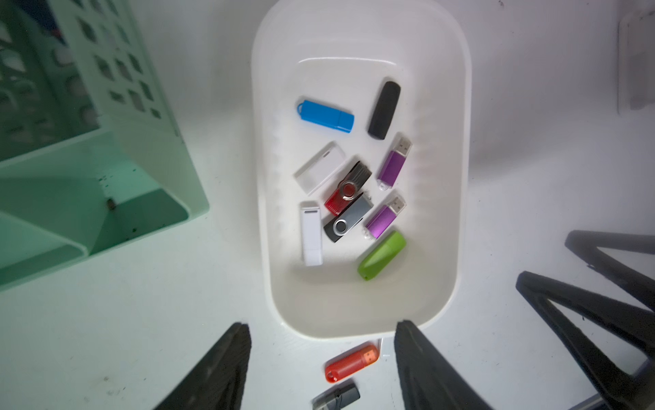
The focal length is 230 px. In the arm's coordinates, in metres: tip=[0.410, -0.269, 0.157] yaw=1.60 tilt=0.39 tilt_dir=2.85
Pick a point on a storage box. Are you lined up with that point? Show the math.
Storage box: pixel (464, 142)
Where the gripper would land: (307, 241)
Offset right in the picture ≈ 0.124 m
Offset up in the picture ≈ 0.085 m
Picture right, in the arm's axes = (cos(yaw), sin(yaw)) = (cos(1.60), sin(1.60)) = (-0.029, 1.000)
Picture up, in the arm's axes = (-sin(yaw), cos(yaw)) = (-1.000, -0.029)
Move = offset right × picture right + offset up × picture up = 0.124 × (-0.029, 1.000) + 0.085 × (-1.000, -0.029) = (-0.089, 0.122) m
New position = tip + move = (0.410, -0.269) + (-0.089, 0.122) = (0.321, -0.147) m
Length of the move = √((-0.089)² + 0.122²) = 0.151 m
Lined up (within 0.02 m)? 0.151 ≥ 0.02, so no
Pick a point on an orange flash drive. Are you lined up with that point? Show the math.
Orange flash drive: pixel (350, 362)
Where the gripper would land: (307, 241)
Offset right in the picture ≈ 0.047 m
Offset up in the picture ≈ -0.132 m
Picture right, in the arm's axes = (cos(yaw), sin(yaw)) = (cos(1.60), sin(1.60)) = (-0.029, 1.000)
Picture up, in the arm's axes = (-sin(yaw), cos(yaw)) = (-1.000, -0.029)
Move = offset right × picture right + offset up × picture up = 0.047 × (-0.029, 1.000) + (-0.132) × (-1.000, -0.029) = (0.131, 0.051) m
New position = tip + move = (0.410, -0.269) + (0.131, 0.051) = (0.541, -0.218) m
Length of the move = √(0.131² + 0.051²) = 0.141 m
Lined up (within 0.02 m)? 0.141 ≥ 0.02, so no
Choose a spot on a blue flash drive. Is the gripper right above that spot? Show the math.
Blue flash drive: pixel (326, 115)
Where the gripper would land: (307, 241)
Offset right in the picture ≈ 0.018 m
Offset up in the picture ≈ 0.115 m
Picture right, in the arm's axes = (cos(yaw), sin(yaw)) = (cos(1.60), sin(1.60)) = (-0.029, 1.000)
Picture up, in the arm's axes = (-sin(yaw), cos(yaw)) = (-1.000, -0.029)
Move = offset right × picture right + offset up × picture up = 0.018 × (-0.029, 1.000) + 0.115 × (-1.000, -0.029) = (-0.116, 0.015) m
New position = tip + move = (0.410, -0.269) + (-0.116, 0.015) = (0.294, -0.254) m
Length of the move = √((-0.116)² + 0.015²) = 0.117 m
Lined up (within 0.02 m)? 0.117 ≥ 0.02, so no
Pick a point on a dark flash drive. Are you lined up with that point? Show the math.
Dark flash drive: pixel (337, 395)
Where the gripper would land: (307, 241)
Offset right in the picture ≈ 0.032 m
Offset up in the picture ≈ -0.170 m
Picture right, in the arm's axes = (cos(yaw), sin(yaw)) = (cos(1.60), sin(1.60)) = (-0.029, 1.000)
Picture up, in the arm's axes = (-sin(yaw), cos(yaw)) = (-1.000, -0.029)
Move = offset right × picture right + offset up × picture up = 0.032 × (-0.029, 1.000) + (-0.170) × (-1.000, -0.029) = (0.169, 0.037) m
New position = tip + move = (0.410, -0.269) + (0.169, 0.037) = (0.579, -0.232) m
Length of the move = √(0.169² + 0.037²) = 0.173 m
Lined up (within 0.02 m)? 0.173 ≥ 0.02, so no
